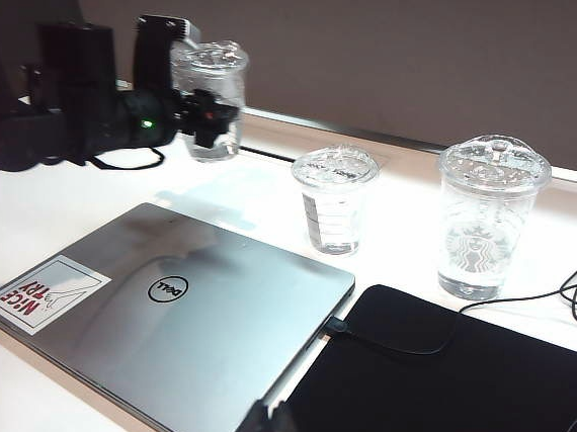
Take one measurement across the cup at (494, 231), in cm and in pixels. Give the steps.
Physical span ≈ 16.1 cm
Endpoints: (494, 135), (494, 296)
Apparent span = 296 − 135 = 161 px
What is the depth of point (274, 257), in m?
0.513
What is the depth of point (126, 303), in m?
0.461
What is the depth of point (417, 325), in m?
0.444
